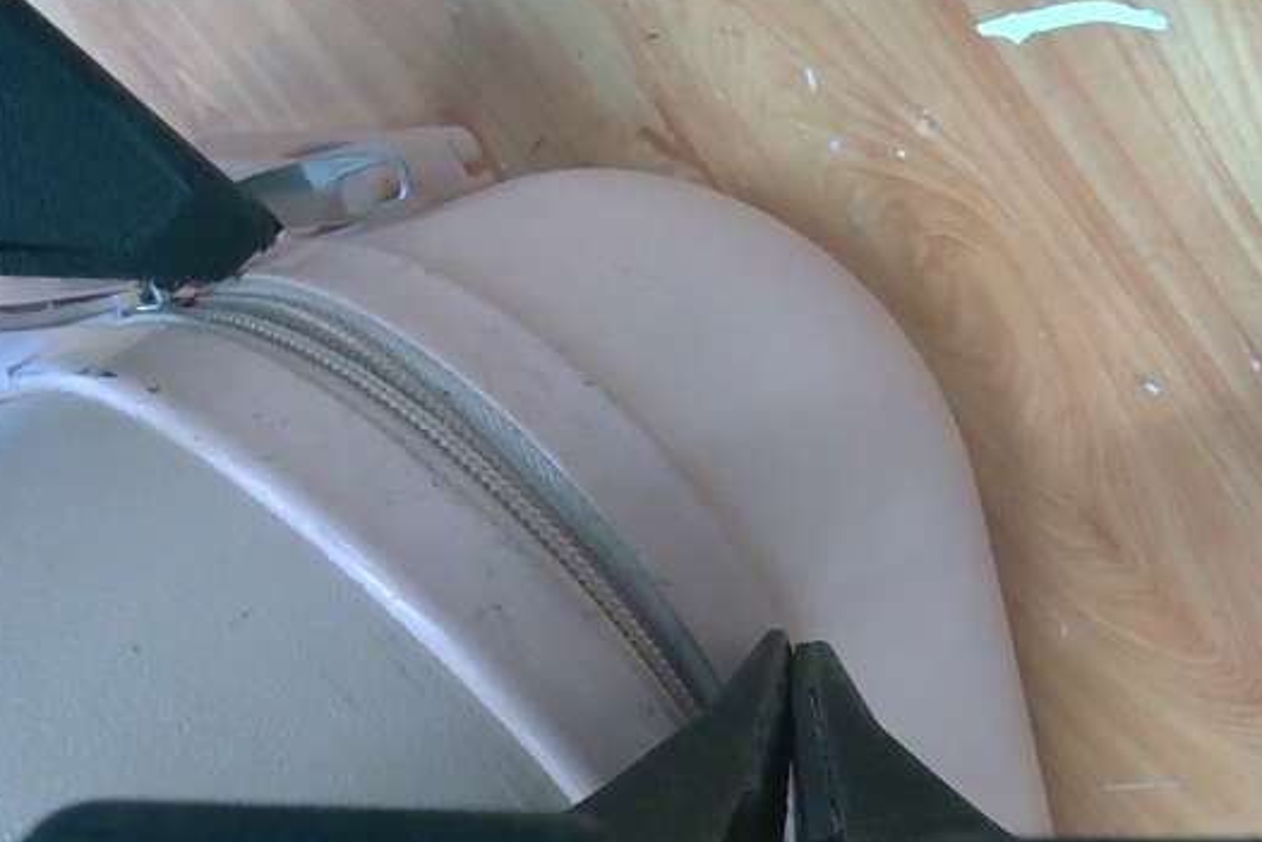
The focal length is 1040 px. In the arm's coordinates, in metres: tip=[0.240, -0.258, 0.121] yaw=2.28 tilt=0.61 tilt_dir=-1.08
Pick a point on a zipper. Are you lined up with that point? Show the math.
Zipper: pixel (473, 447)
Where the gripper would land, going straight down: (1083, 324)
Gap right in the image ≈ -0.037 m
Gap up in the image ≈ 0.031 m, ignoring height (the point only appears below the landing spot because of the viewpoint)
Image right, in the arm's axes = (cos(yaw), sin(yaw)) = (cos(2.28), sin(2.28)) = (-0.651, 0.759)
Image up, in the arm's axes = (-sin(yaw), cos(yaw)) = (-0.759, -0.651)
Move = gap right * image right + gap up * image up = -0.037 * (-0.651, 0.759) + 0.031 * (-0.759, -0.651) = (0.001, -0.048) m
New position = tip + move = (0.240, -0.258) + (0.001, -0.048) = (0.241, -0.306) m
Length of the move = sqrt(0.001^2 + (-0.048)^2) = 0.048 m
Lined up (within 0.02 m)? 0.048 >= 0.02, so no
